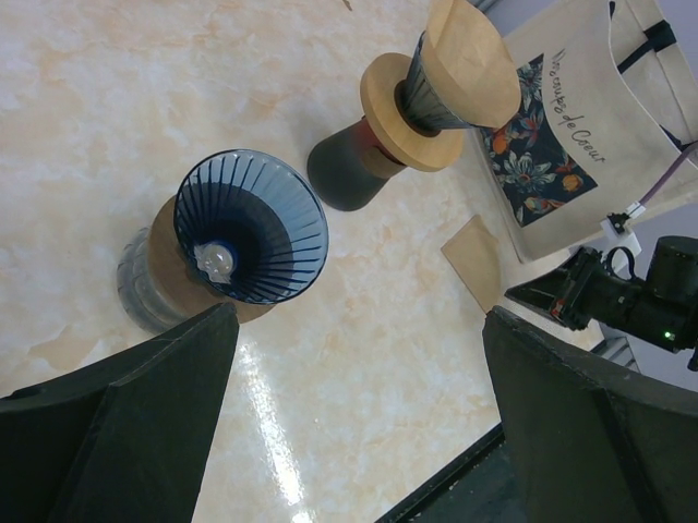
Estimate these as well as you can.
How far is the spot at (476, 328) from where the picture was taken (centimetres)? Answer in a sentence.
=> From the viewpoint of this photo, the spot at (476, 328) is 57.6 cm away.
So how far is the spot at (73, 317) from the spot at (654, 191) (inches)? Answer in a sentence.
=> The segment joining the spot at (73, 317) and the spot at (654, 191) has a length of 24.8 in.
